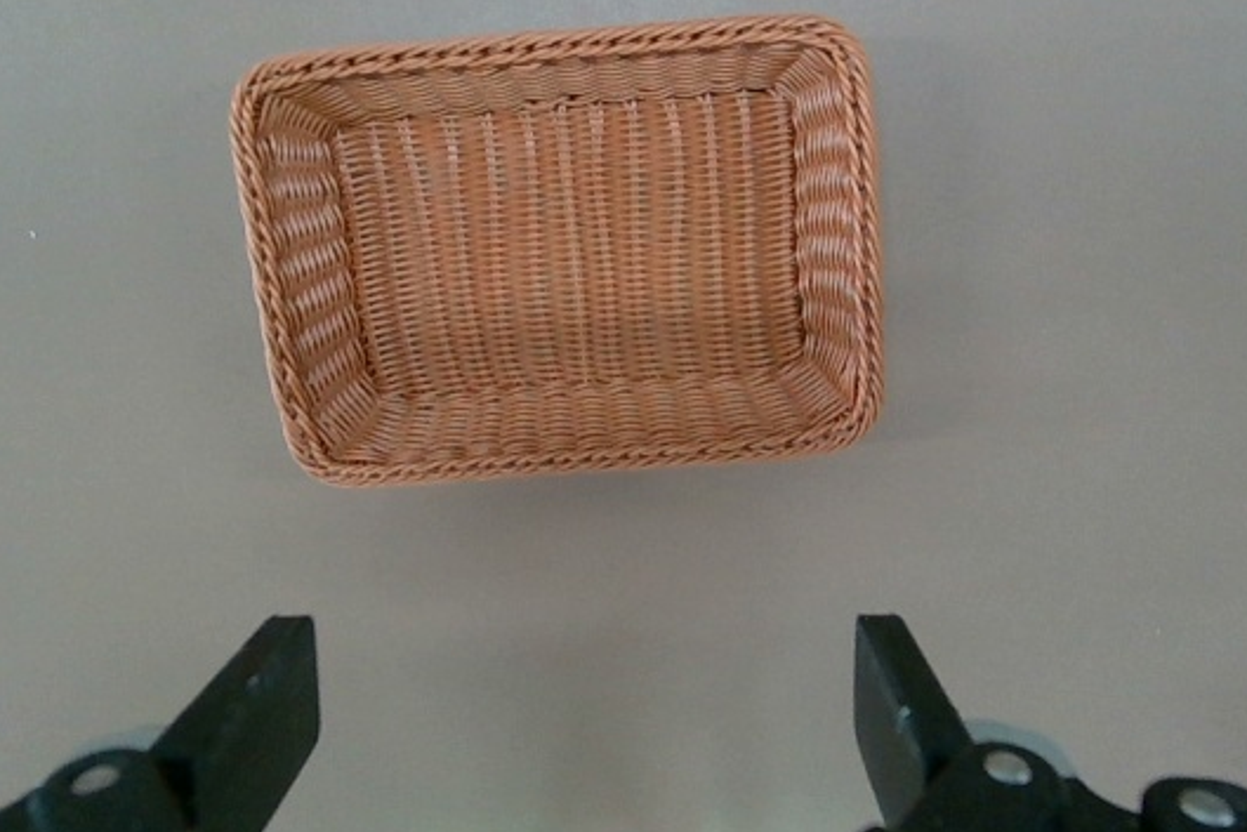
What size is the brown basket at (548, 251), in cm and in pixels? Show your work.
Real span ≈ 33.0 cm
Opposite edges: (256, 274), (874, 229)
Span in pixels = √((874 − 256)² + (274 − 229)²) = 620 px
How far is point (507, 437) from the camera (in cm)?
53.5
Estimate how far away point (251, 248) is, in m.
0.483
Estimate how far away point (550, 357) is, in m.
0.563
